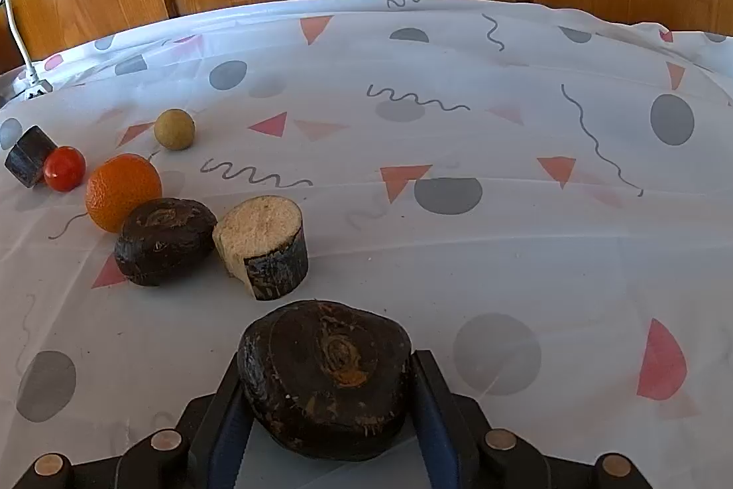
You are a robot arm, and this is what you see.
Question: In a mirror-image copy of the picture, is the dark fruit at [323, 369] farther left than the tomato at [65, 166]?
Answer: yes

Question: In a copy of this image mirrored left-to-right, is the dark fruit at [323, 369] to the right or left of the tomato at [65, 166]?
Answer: left

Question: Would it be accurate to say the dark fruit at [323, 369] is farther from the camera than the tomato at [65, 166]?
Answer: no

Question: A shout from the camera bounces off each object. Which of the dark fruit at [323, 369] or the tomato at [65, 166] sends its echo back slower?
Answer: the tomato

